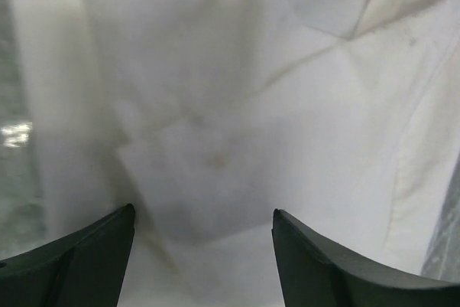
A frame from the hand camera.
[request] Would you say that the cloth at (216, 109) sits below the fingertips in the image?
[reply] No.
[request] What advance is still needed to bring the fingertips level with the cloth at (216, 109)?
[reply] 47 mm.
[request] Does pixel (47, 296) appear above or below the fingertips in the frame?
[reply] Below.
